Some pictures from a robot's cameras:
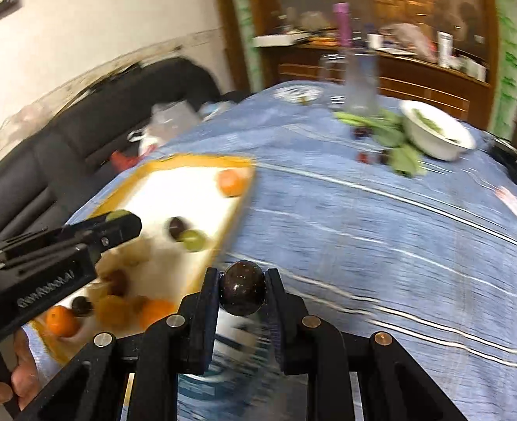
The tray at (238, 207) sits 24.6 cm from the camera.
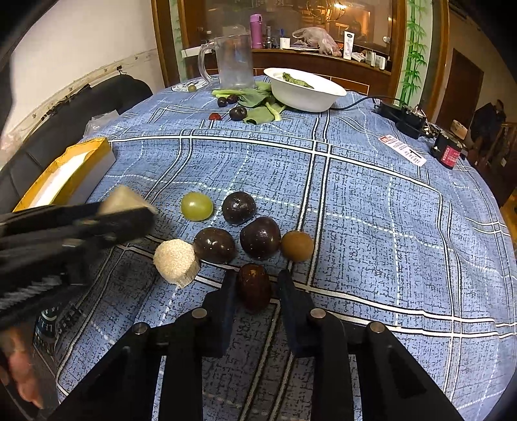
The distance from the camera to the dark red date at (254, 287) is 10.8 cm.
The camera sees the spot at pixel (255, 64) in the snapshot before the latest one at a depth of 138.5 cm.
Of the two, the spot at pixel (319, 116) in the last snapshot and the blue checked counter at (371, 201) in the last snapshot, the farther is the spot at pixel (319, 116) in the last snapshot.
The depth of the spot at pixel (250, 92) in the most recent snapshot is 32.8 cm.
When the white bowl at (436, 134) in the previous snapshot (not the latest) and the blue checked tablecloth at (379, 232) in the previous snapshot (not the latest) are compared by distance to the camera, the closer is the blue checked tablecloth.
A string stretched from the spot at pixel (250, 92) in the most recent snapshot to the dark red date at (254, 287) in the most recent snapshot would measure 36.5 cm.
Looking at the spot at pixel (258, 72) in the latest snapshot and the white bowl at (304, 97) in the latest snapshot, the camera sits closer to the white bowl at (304, 97) in the latest snapshot.
